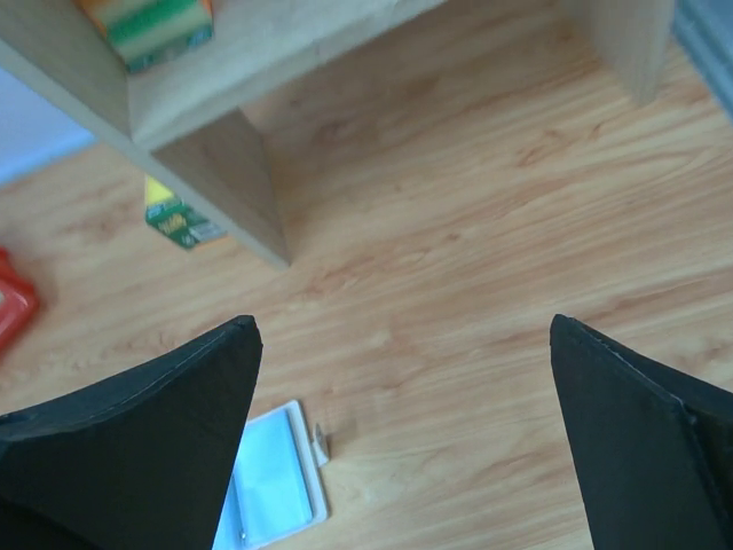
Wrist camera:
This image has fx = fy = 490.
How far from the camera would you say point (10, 33) is?
A. 1.852 m
B. 0.969 m
C. 0.266 m
D. 0.507 m
Answer:
C
How far from the camera would you say point (691, 367) is?
A. 0.347 m
B. 0.225 m
C. 0.828 m
D. 0.536 m
Answer:
A
How far from the camera would you say point (401, 111) is?
A. 0.540 m
B. 0.881 m
Answer:
A
How far from the camera would you say point (31, 147) is?
A. 0.311 m
B. 0.752 m
C. 0.483 m
D. 1.171 m
Answer:
B
How far from the camera would you say point (544, 193) is?
A. 4.157 m
B. 1.970 m
C. 0.934 m
D. 0.443 m
Answer:
D
How far from the camera would you say point (182, 96) is?
A. 0.328 m
B. 0.159 m
Answer:
A
How far away does point (156, 430) sit from the point where this was shot?
A. 0.160 m
B. 0.093 m
Answer:
B
